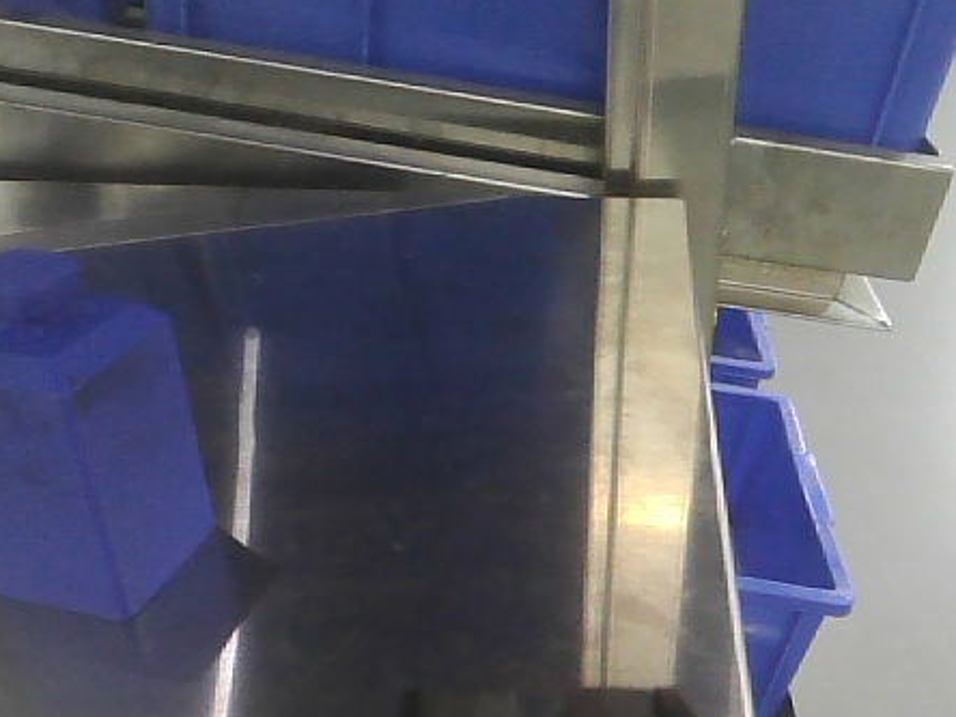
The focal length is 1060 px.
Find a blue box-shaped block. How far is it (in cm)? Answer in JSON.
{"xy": [52, 397], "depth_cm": 24.3}
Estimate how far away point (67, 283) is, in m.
0.26
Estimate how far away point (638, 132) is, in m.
0.54
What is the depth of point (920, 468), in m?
2.01
